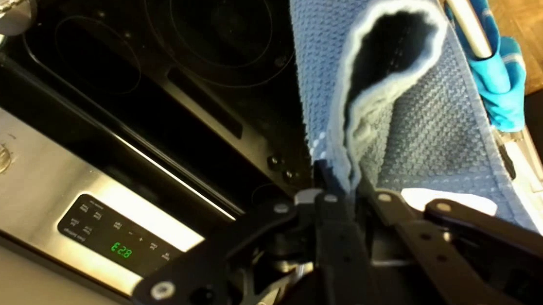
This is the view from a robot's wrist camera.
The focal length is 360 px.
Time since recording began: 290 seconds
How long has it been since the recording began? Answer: It has been 290 seconds since the recording began.
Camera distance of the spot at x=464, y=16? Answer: approx. 50.7 centimetres
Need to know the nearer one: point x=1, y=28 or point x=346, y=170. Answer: point x=346, y=170
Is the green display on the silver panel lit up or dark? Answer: Lit up
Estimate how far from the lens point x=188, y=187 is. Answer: approx. 79.5 centimetres
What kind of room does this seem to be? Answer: A kitchen
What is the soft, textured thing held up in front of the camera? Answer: It's a blue cloth that looks like a towel.
